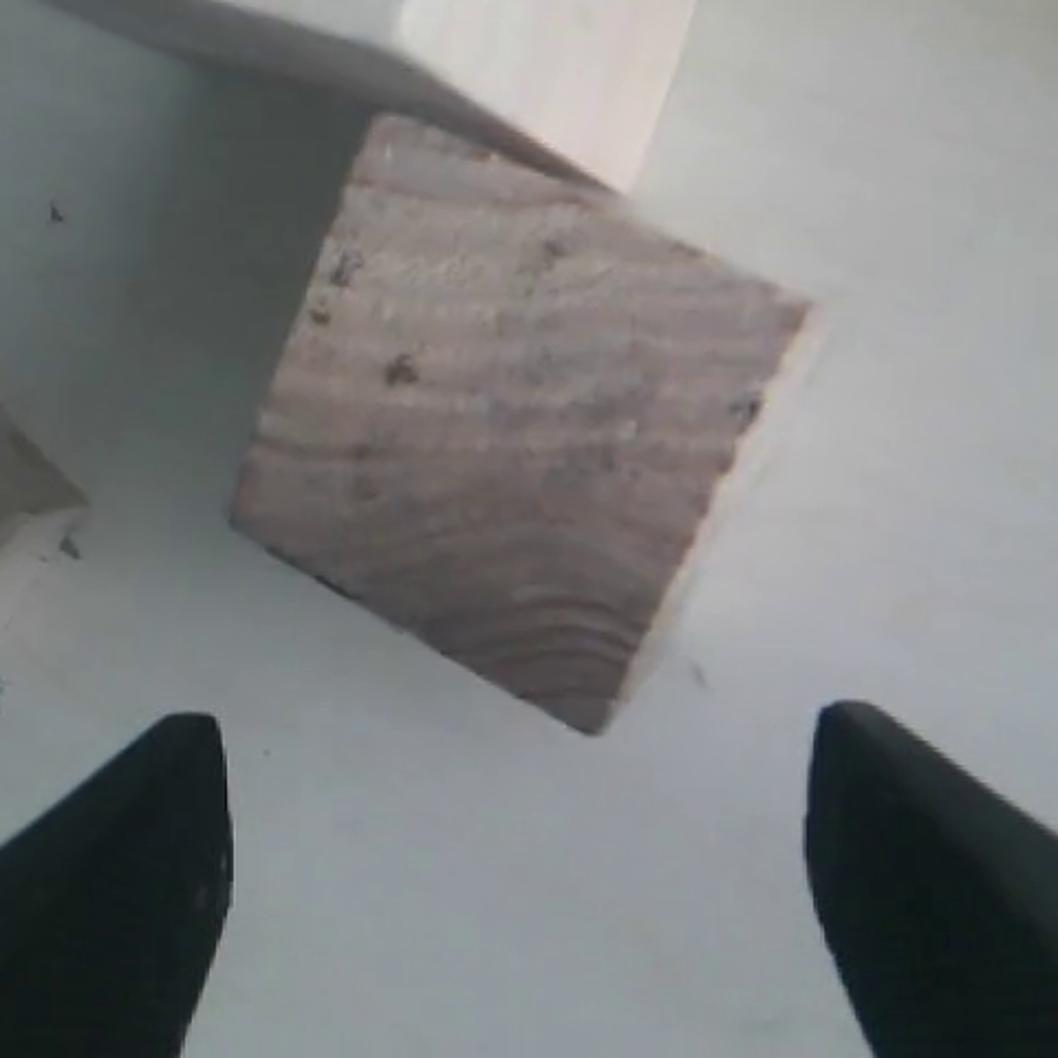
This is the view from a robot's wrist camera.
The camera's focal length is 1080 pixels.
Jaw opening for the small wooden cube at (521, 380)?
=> Roughly 4.7 cm.
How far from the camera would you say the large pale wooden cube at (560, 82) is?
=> The camera is 11.1 cm from the large pale wooden cube at (560, 82).
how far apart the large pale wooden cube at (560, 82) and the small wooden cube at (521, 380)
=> About 3.1 cm apart.
